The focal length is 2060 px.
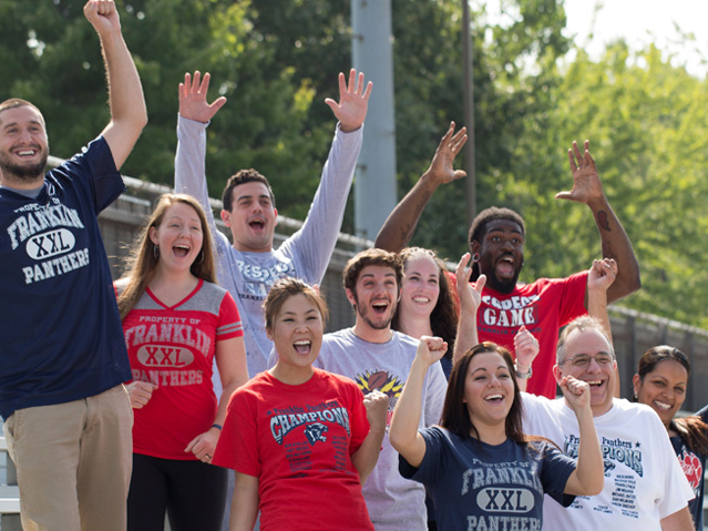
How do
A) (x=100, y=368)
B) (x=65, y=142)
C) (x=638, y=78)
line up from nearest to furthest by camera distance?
(x=100, y=368), (x=65, y=142), (x=638, y=78)

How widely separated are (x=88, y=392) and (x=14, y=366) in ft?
1.02

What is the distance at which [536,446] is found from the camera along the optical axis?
8.37 meters

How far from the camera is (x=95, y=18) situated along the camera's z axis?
8415 mm

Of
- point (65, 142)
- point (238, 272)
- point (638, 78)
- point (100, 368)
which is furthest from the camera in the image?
point (638, 78)

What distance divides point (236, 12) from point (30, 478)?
110 ft

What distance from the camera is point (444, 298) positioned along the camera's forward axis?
10.7m

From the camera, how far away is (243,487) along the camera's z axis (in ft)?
25.7

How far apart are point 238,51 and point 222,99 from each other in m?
29.1

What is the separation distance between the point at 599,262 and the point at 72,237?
3832 millimetres

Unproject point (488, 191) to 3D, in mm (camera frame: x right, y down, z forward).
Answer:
(2819, -1561, 43404)

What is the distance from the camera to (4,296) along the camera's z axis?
7.56 metres

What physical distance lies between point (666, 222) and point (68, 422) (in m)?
49.4

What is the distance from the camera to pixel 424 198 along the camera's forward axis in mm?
11539

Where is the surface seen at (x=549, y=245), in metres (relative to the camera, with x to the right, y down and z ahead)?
(4.61, -0.47, 48.78)

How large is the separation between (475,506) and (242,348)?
1.54 metres

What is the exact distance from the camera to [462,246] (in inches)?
1572

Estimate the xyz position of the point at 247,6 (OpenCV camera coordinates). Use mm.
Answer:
(-2269, -5530, 44033)

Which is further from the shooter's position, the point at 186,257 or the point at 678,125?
the point at 678,125

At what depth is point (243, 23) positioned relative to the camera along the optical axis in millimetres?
42064

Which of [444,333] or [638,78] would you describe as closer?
[444,333]

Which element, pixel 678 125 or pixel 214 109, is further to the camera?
pixel 678 125

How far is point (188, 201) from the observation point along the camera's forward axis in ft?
30.1
